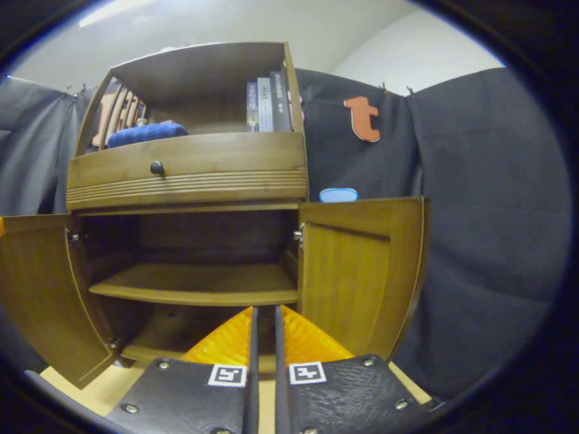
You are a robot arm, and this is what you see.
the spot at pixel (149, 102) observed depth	24.8in
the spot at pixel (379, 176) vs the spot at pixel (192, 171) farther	The spot at pixel (379, 176)
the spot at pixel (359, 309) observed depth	8.1in
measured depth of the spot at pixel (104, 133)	15.8in
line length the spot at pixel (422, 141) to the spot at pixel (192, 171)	44.2in
